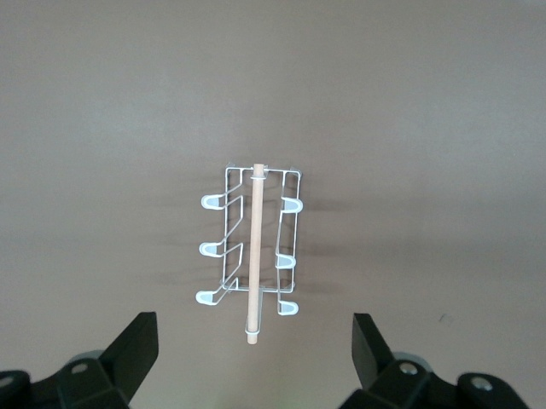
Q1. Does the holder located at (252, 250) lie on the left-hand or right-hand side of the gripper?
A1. left

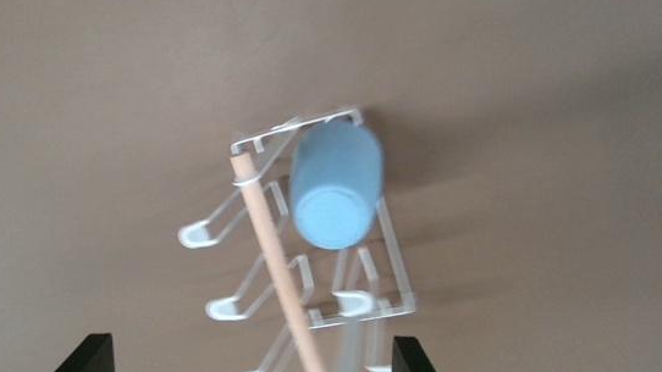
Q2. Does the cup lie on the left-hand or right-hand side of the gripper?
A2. right

